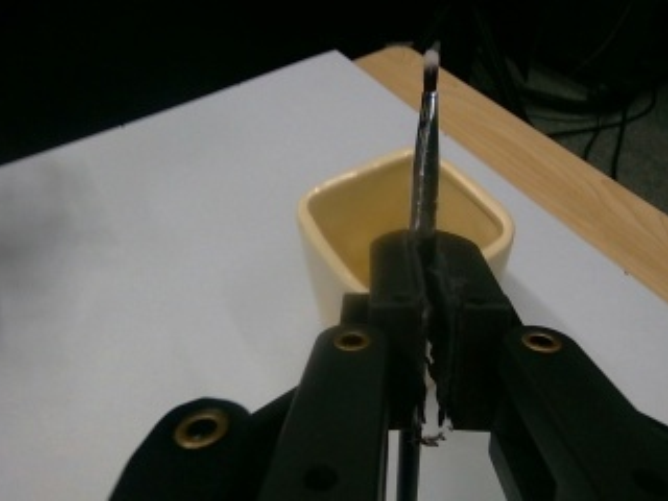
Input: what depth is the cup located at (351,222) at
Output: 0.251 meters
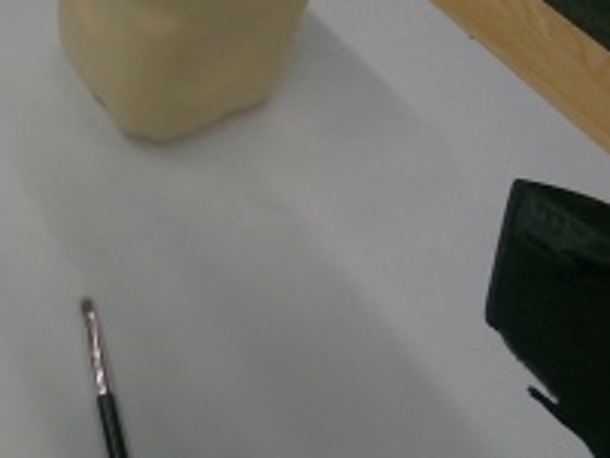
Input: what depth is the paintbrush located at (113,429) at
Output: 0.213 meters
